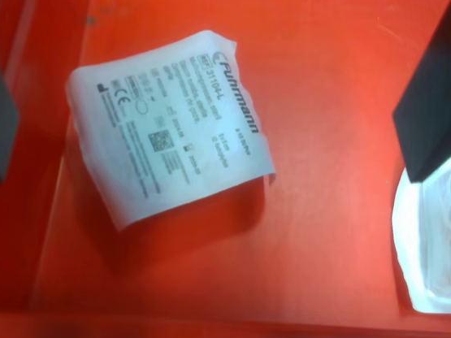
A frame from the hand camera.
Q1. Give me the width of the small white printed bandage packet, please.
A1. ~0.073 metres

